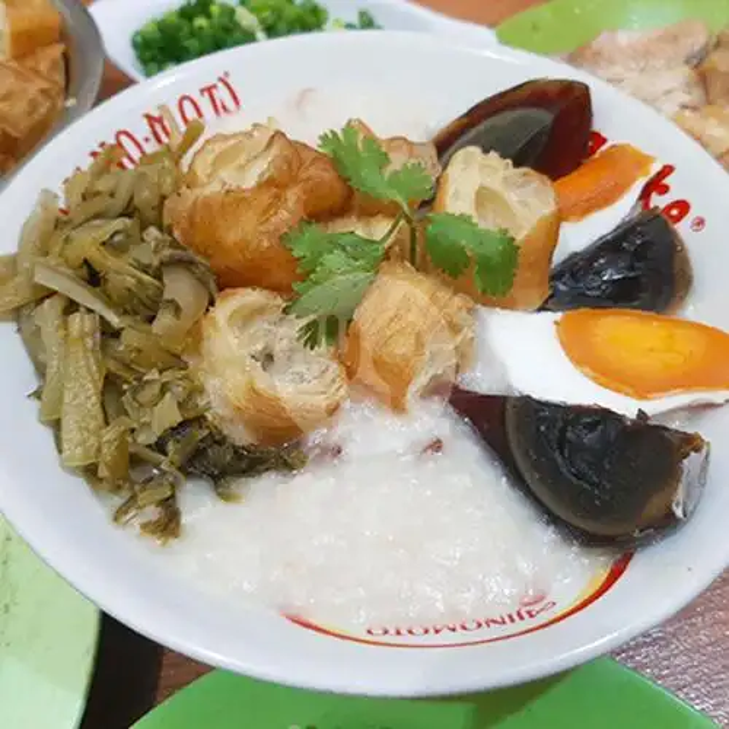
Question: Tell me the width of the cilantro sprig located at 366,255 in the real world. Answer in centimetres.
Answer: 4.5 cm

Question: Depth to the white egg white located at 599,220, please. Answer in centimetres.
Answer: 36.3 cm

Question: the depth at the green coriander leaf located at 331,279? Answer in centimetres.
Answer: 32.8 cm

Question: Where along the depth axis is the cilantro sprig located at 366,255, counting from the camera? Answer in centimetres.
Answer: 33.3 cm

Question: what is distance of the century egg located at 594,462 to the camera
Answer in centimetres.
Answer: 31.4 cm

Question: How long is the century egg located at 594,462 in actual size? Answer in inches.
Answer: 2.2 in

